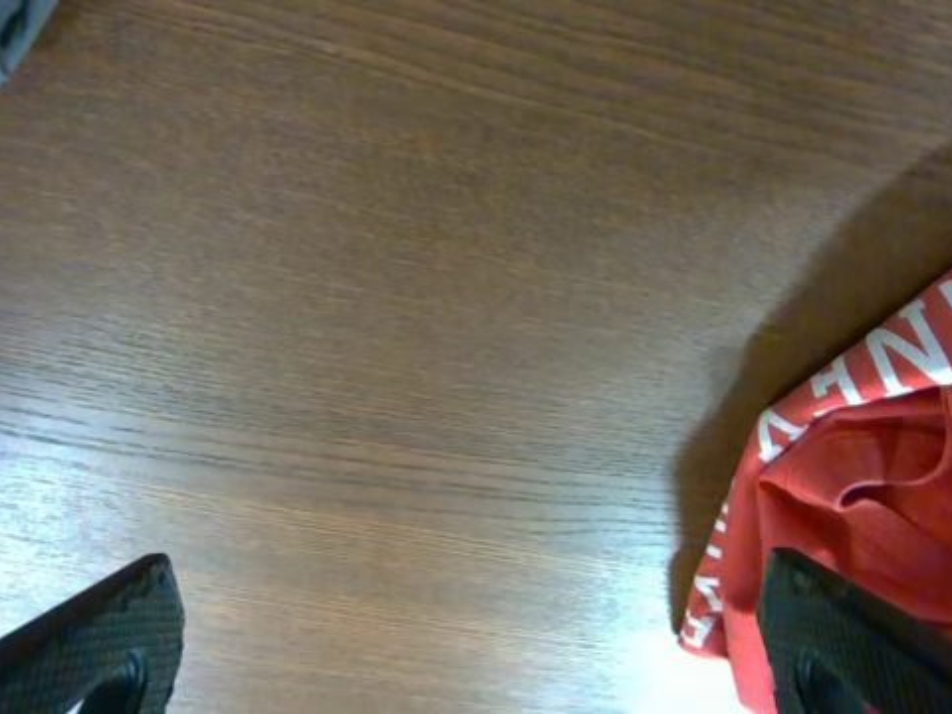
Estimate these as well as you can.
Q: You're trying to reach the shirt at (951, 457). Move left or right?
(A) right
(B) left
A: (A)
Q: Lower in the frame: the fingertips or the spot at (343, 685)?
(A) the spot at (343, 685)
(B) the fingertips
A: (A)
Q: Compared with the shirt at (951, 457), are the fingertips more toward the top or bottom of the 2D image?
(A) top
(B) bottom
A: (B)
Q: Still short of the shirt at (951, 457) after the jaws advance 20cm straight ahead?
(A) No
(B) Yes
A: (A)
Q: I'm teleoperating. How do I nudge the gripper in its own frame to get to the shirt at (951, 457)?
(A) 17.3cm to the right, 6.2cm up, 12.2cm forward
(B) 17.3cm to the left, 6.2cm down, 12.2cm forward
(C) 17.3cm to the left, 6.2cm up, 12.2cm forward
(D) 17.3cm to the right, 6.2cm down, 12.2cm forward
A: (D)
